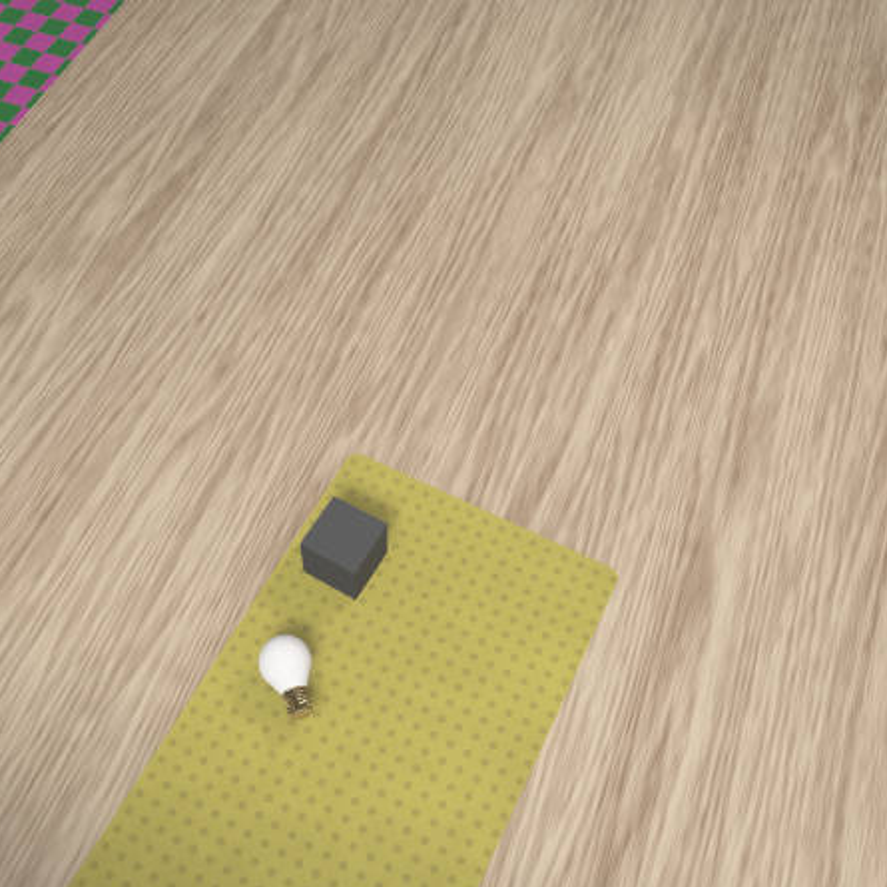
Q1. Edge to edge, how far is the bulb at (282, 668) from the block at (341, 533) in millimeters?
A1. 49 millimeters

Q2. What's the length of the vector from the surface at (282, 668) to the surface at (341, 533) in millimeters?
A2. 99 millimeters

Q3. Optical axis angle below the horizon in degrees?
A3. 57 deg

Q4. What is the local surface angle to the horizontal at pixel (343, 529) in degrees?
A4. 0 deg

